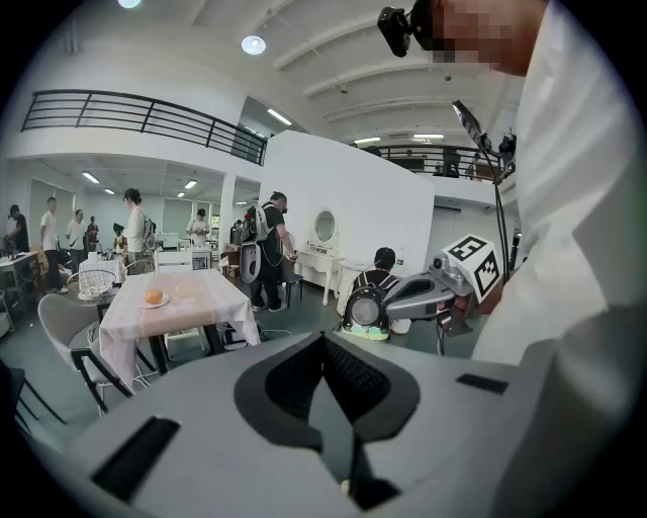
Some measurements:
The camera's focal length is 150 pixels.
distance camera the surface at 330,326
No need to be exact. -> Roughly 1.86 m from the viewpoint.
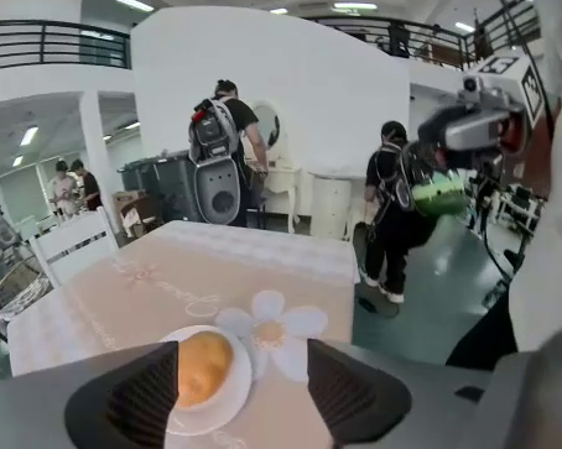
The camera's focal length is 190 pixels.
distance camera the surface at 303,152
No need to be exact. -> Roughly 2.38 m from the viewpoint.
